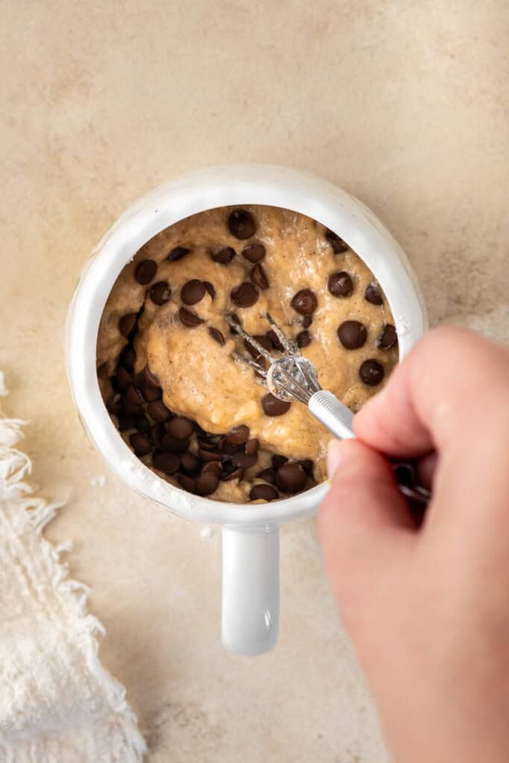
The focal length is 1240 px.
How far would I have to move to get from the mug handle at pixel (250, 589) to the white mug at pixel (100, 427) in a straight line, in mm? Digits only. Answer: 61
What does the white mug at pixel (100, 427) measure lengthwise, in mm? Digits only. Answer: 131
Check whether the mug handle at pixel (250, 589) measures more than 30 millimetres from side to side. True or false? Answer: false
How much jaw opening does the white mug at pixel (100, 427) require, in mm? Digits only. Answer: 92
